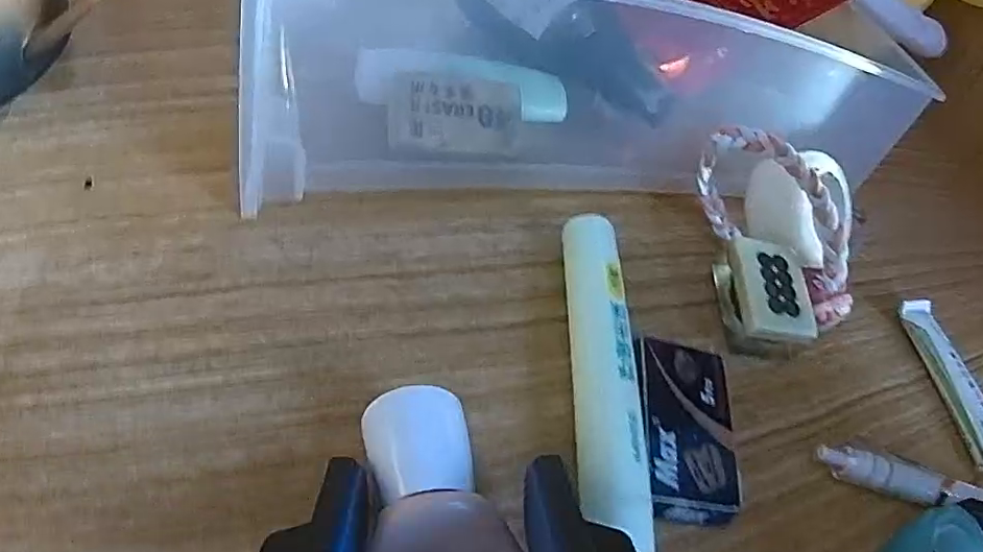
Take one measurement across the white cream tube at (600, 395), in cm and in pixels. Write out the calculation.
Real span ≈ 1.5 cm
Edges: (573, 398), (639, 393)
Apparent span = √((639 - 573)² + (398 - 393)²) = 66 px
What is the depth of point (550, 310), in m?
0.172
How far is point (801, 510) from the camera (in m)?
0.150
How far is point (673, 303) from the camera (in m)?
0.184
